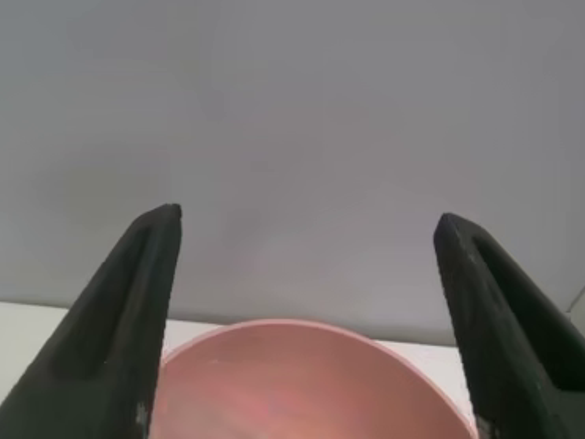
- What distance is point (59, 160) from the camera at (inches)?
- The camera is 9.6 inches from point (59, 160).
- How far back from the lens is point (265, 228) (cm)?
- 27.6 centimeters or so.
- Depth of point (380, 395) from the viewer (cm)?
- Approximately 23.3 centimeters.
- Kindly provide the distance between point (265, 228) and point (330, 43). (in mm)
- I'd say 102 millimeters.
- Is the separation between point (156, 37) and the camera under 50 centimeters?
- yes
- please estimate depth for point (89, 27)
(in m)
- I'd estimate 0.206 meters.
